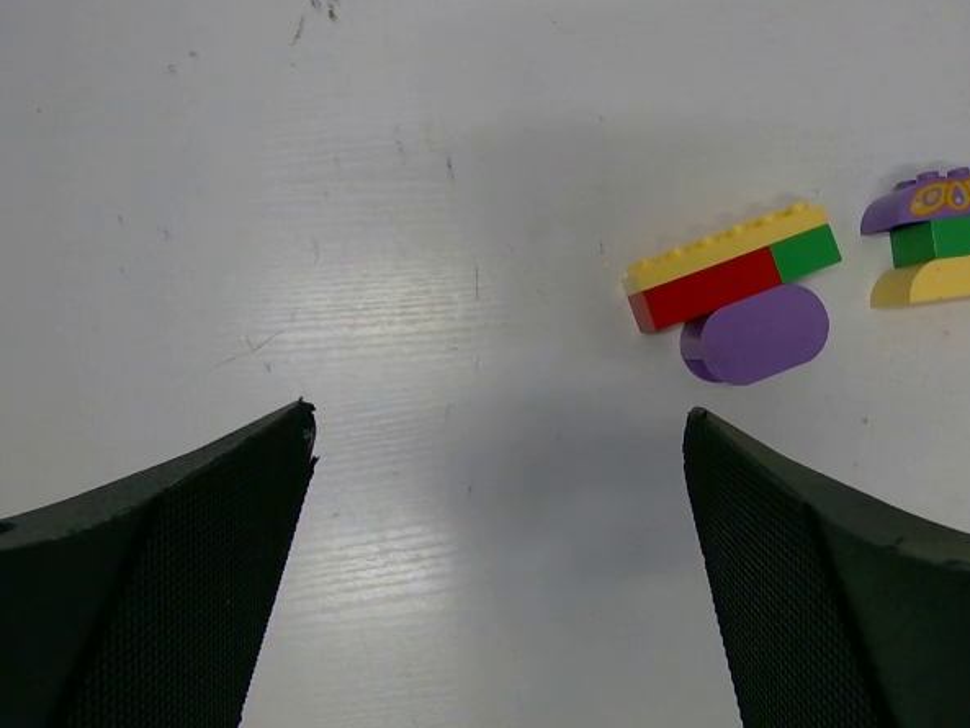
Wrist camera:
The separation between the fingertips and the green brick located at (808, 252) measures 21.3 cm.
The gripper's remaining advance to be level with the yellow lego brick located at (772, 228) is 15.0 cm.
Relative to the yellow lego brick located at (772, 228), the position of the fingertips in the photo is lower.
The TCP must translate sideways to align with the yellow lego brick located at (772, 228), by 12.2 cm right.
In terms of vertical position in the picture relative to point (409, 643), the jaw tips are further up.
